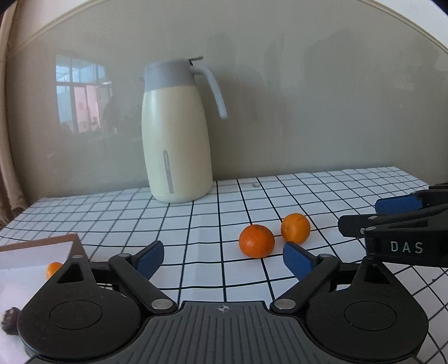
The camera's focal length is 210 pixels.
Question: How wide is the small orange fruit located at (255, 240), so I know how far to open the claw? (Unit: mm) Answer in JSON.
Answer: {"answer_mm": 42}

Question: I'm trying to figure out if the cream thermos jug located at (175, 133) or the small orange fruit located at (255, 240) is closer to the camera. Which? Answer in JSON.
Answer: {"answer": "small orange fruit"}

